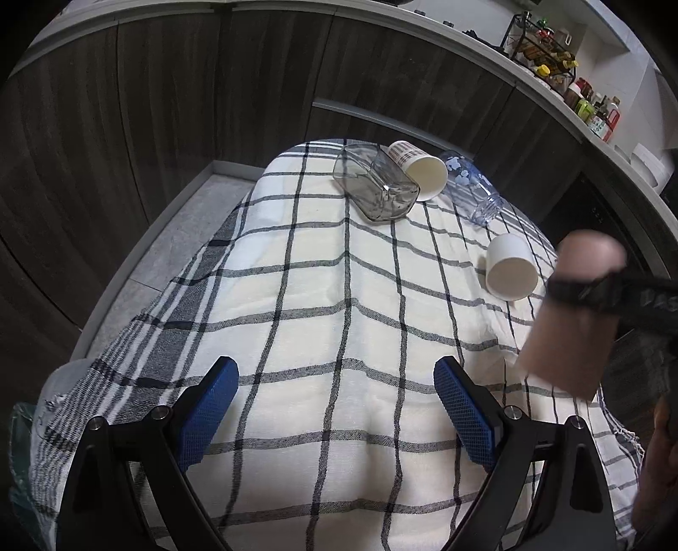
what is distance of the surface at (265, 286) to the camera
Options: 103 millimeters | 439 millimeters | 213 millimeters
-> 213 millimeters
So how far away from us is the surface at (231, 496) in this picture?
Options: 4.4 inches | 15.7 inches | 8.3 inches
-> 4.4 inches
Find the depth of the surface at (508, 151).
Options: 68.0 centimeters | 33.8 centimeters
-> 68.0 centimeters
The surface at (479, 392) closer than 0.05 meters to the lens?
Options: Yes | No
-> No
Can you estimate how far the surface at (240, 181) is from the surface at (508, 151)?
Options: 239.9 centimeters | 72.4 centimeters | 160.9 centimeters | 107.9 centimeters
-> 107.9 centimeters
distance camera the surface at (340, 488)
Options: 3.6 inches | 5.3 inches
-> 5.3 inches
